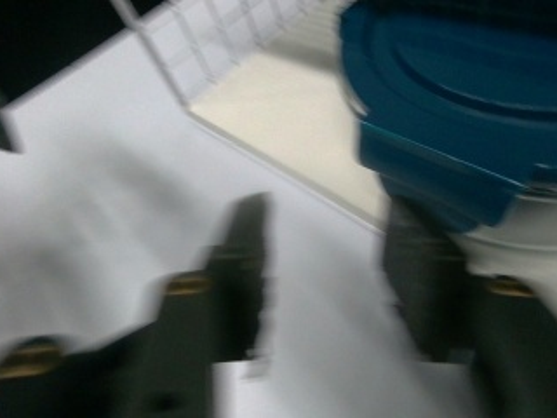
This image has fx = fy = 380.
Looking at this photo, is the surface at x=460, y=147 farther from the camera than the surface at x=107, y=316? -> No
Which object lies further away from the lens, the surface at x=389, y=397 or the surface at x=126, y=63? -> The surface at x=126, y=63
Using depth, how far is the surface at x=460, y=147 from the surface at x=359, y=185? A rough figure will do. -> 9 centimeters
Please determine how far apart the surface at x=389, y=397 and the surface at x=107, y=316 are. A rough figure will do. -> 15 centimeters
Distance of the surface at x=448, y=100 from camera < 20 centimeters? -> Yes
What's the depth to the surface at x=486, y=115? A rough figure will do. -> 11 centimeters
